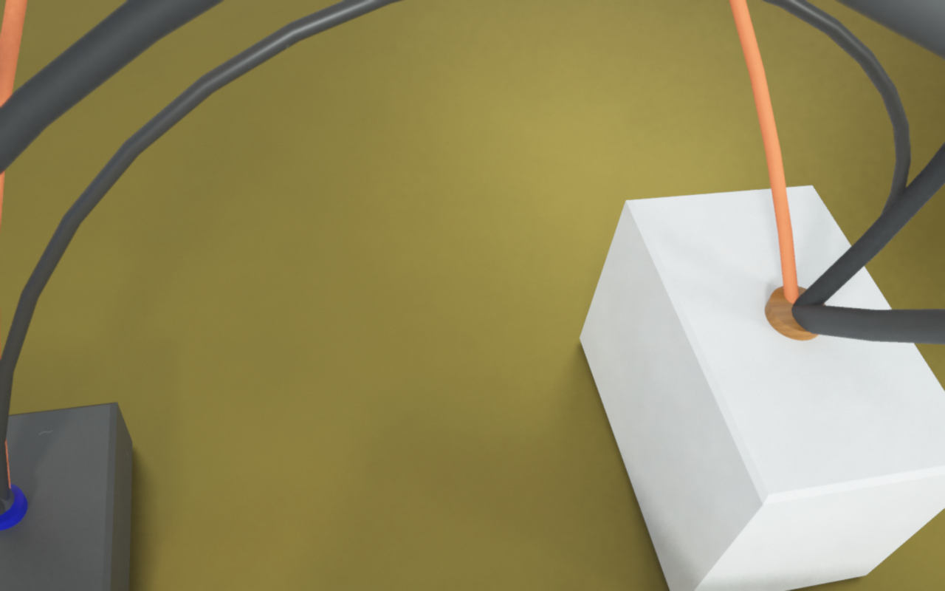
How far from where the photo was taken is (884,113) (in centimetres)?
54.5

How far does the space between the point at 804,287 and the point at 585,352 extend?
0.368 feet

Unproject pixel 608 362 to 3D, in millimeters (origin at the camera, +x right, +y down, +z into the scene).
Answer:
(58, 28, 371)

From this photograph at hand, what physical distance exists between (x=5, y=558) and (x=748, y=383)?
246mm

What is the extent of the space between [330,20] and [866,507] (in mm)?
223

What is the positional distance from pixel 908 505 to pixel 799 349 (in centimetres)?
6.1

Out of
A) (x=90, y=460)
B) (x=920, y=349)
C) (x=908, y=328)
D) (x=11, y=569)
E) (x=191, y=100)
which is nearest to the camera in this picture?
(x=191, y=100)

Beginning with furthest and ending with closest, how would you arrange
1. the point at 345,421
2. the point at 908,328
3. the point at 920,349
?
the point at 920,349, the point at 345,421, the point at 908,328

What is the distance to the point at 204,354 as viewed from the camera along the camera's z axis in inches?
14.92

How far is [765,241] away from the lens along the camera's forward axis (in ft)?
1.074

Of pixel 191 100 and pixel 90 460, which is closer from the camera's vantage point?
pixel 191 100

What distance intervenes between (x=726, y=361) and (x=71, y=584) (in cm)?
22.3

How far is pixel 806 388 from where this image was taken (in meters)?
0.286

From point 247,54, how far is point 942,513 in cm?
33.8

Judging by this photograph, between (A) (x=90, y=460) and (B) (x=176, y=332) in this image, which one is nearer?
(A) (x=90, y=460)

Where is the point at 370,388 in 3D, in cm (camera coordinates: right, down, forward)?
(-4.4, 4.0, 37.7)

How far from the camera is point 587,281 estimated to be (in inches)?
16.91

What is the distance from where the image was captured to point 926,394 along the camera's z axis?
0.290m

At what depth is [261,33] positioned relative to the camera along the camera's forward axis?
1.733ft

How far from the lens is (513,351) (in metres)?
0.398

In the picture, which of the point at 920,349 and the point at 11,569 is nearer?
the point at 11,569

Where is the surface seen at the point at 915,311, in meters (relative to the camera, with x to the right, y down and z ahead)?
(0.127, 0.005, 0.251)

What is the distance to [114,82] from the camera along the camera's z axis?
0.486m
